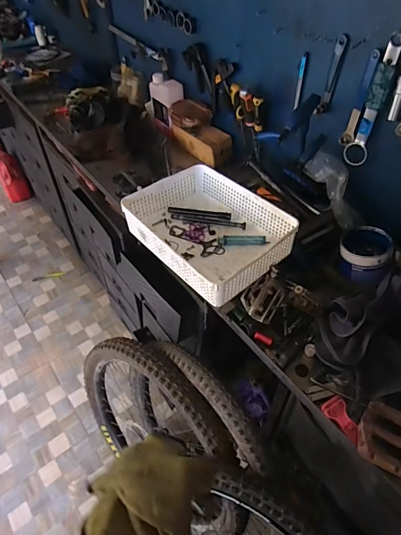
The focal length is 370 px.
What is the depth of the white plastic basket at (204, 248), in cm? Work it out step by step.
Edges: (160, 179), (265, 273)
Real size ~ 31.7 cm
Apparent size = sqrt((265 - 160)**2 + (273 - 179)**2) = 141 px
Distance from the camera = focal length * real size / apparent size = 370 * 31.7 / 141 = 83.2 cm
